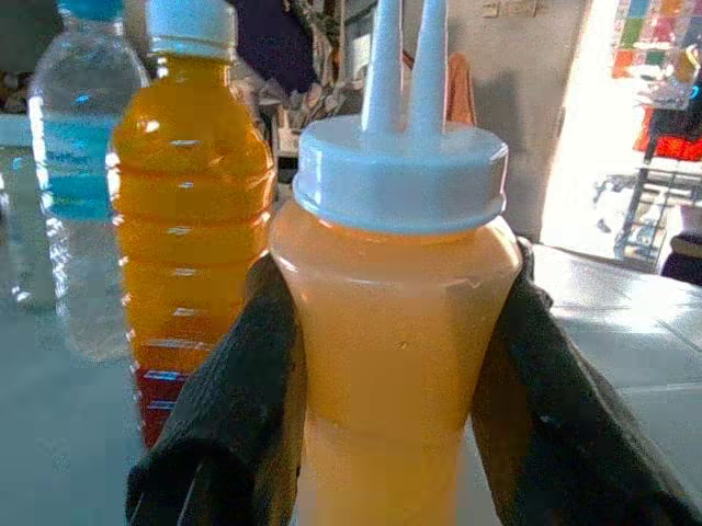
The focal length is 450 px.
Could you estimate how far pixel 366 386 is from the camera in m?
0.07

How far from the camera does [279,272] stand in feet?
0.25

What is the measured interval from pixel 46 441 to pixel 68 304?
3.08 inches

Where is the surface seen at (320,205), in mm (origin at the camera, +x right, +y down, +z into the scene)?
(-5, -8, 66)

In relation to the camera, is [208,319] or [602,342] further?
[602,342]

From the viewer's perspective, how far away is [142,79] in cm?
23.3

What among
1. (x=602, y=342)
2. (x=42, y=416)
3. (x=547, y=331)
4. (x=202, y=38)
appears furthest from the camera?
(x=602, y=342)

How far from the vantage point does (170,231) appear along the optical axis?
15.6 cm

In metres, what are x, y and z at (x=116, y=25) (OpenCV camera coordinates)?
(-0.122, -0.121, 0.229)

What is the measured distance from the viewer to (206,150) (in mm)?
152

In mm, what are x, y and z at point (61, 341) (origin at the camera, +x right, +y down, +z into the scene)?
(-180, 51, 274)

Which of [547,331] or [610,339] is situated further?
[610,339]

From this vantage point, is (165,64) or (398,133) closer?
(398,133)

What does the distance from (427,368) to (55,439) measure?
0.21 m

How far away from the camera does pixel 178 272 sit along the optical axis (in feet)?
0.53

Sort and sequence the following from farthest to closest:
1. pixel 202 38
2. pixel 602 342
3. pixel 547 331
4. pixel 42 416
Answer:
pixel 602 342
pixel 42 416
pixel 202 38
pixel 547 331

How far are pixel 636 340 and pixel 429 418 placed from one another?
0.35 meters

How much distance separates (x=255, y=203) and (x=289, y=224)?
0.10 metres

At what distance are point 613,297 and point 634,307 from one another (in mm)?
22

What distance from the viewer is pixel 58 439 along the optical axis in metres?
0.20

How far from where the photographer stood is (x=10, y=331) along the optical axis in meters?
0.28

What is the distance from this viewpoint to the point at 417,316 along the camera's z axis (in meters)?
0.07
